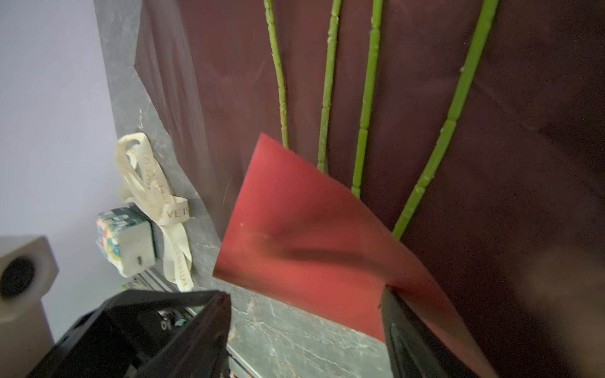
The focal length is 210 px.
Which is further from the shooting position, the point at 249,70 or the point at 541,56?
the point at 249,70

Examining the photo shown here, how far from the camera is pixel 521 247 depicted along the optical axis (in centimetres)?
10.0

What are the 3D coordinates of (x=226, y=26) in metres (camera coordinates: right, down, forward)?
(-0.072, -0.134, 0.194)

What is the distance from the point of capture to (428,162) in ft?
0.382

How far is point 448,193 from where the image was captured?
11.3 centimetres

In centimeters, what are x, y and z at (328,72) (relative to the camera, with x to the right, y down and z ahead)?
(1.5, -6.7, 13.8)

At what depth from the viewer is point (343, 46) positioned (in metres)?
0.133

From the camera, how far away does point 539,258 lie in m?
0.097

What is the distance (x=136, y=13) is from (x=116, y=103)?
0.197 m

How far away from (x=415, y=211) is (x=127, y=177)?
45.9 centimetres

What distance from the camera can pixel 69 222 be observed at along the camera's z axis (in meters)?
0.454

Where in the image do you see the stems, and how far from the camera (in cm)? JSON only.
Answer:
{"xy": [329, 83], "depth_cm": 13.9}

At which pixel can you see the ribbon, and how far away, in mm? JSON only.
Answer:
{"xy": [171, 209], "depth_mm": 276}

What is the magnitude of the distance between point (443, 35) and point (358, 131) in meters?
0.060

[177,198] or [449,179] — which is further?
[177,198]

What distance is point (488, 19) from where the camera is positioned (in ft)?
0.302

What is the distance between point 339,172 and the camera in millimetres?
150

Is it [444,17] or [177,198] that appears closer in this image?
[444,17]

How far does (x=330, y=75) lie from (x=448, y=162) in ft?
0.278
